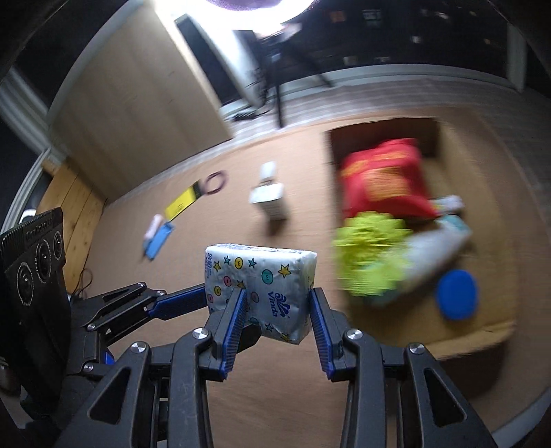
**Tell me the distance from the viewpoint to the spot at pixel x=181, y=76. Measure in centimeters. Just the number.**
31.0

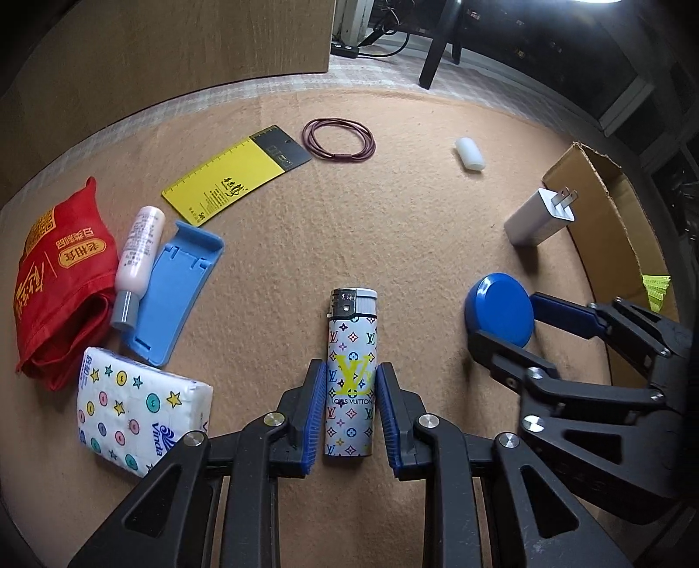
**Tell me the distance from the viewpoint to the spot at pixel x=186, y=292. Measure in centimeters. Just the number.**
12.5

